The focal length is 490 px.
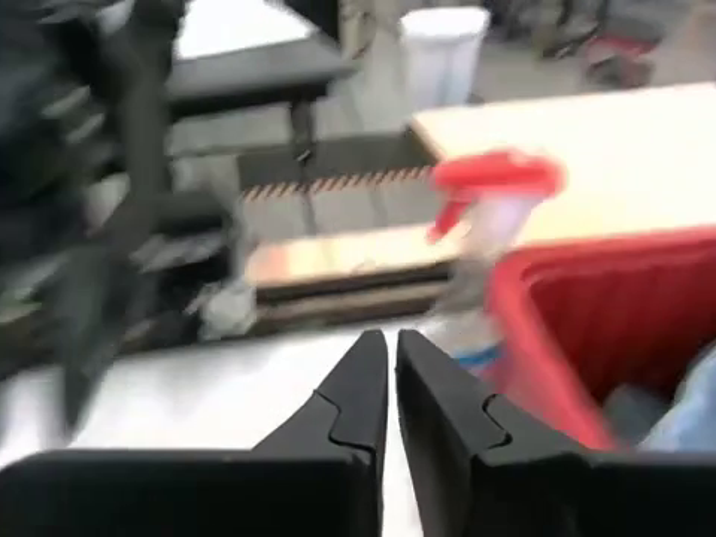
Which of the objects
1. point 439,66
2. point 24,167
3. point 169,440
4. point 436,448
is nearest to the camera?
point 436,448

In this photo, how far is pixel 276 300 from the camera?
0.587m

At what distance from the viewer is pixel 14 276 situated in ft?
0.712

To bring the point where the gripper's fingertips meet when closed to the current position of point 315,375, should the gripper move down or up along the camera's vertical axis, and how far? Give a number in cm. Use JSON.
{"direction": "down", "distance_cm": 9.4}

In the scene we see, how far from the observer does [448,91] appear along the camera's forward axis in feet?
8.513

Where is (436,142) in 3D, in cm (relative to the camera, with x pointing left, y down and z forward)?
(-13.8, -22.4, 86.3)

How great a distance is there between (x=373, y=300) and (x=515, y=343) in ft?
1.059

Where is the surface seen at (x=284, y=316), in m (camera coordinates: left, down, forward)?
(0.086, 0.056, 0.557)

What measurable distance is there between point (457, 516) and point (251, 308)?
52.7 cm

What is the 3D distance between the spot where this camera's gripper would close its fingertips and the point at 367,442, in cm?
5.0

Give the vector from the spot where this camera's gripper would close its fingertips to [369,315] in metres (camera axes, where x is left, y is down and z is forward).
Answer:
(-0.005, 0.037, 0.464)

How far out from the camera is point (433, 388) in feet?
0.247

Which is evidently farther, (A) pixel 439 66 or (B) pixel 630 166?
(A) pixel 439 66

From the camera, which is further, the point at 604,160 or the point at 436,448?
the point at 604,160

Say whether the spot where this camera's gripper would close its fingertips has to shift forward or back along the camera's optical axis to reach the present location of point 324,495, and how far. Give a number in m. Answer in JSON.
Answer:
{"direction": "back", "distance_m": 0.075}

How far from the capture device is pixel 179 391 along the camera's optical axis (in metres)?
0.492

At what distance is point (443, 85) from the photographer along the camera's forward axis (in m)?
2.566

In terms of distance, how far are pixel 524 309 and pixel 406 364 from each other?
21.9 cm

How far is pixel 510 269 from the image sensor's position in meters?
0.310

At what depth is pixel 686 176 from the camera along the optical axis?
79.2cm

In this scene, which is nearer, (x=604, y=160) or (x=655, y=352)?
(x=655, y=352)

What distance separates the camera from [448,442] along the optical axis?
0.067 metres

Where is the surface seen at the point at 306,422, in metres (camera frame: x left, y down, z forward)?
(0.007, 0.021, 0.064)

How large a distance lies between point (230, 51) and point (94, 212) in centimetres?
81.5

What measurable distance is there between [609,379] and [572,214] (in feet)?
1.175

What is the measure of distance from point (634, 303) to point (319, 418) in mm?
354

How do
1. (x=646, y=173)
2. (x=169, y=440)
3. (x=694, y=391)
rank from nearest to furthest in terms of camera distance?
(x=694, y=391)
(x=169, y=440)
(x=646, y=173)
